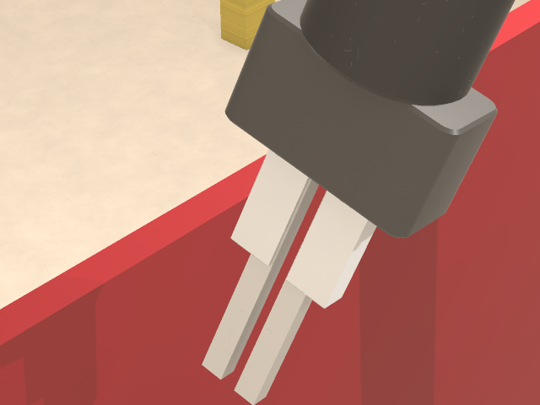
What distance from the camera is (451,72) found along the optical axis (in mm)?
592

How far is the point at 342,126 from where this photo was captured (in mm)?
618

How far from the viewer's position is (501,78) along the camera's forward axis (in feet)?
3.004

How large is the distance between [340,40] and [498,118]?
35.9 cm

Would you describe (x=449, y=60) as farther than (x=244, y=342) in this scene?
No

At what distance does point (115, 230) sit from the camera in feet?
9.030

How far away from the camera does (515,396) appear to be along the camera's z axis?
3.638ft

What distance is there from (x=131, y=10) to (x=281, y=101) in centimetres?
283.8

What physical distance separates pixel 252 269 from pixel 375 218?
0.085 meters

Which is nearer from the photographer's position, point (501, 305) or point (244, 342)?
point (244, 342)

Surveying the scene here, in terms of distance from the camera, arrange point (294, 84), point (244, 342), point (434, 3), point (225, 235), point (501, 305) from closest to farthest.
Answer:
point (434, 3), point (294, 84), point (244, 342), point (225, 235), point (501, 305)

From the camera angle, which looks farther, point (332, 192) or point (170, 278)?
point (170, 278)

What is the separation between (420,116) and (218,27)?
9.149 ft

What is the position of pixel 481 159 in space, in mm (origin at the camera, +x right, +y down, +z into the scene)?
(126, -26, 936)

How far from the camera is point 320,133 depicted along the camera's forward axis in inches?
24.60

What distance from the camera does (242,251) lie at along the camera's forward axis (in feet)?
2.598

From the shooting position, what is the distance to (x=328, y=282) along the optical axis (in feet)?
2.177

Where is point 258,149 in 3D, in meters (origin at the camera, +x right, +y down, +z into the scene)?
(-0.022, -0.100, 2.962)

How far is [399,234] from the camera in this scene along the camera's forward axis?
0.620 metres

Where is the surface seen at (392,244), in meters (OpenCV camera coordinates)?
(0.070, 0.024, 0.899)

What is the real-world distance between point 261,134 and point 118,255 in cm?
12.9

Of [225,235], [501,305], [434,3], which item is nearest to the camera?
[434,3]

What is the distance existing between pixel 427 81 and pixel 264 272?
135 mm
